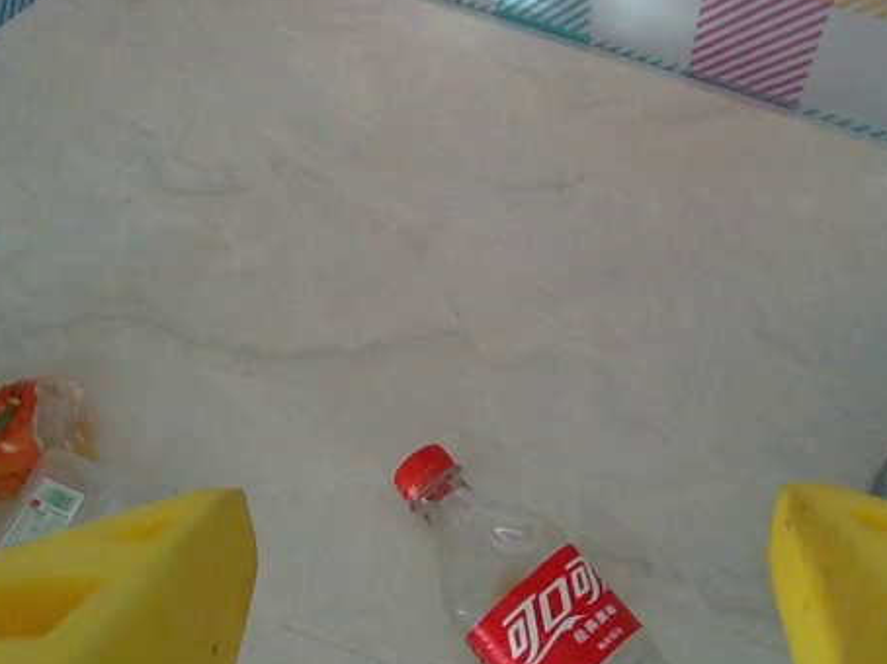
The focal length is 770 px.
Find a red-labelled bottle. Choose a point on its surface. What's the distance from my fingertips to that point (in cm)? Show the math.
Where the fingertips would meet: at (509, 526), depth ≈ 9.3 cm
Red-labelled bottle: at (542, 620), depth ≈ 31.9 cm
Forward = object depth - fingertip depth = 31.9 - 9.3 = 22.6 cm
Right of the fingertips ≈ 1.7 cm
Down from the fingertips ≈ 12.5 cm
Distance = sqrt(forward^2 + right^2 + down^2) = sqrt(22.6^2 + 1.7^2 + 12.5^2) = 25.9 cm
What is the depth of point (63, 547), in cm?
7.4
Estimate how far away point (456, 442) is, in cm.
42.8
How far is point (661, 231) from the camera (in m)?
0.506
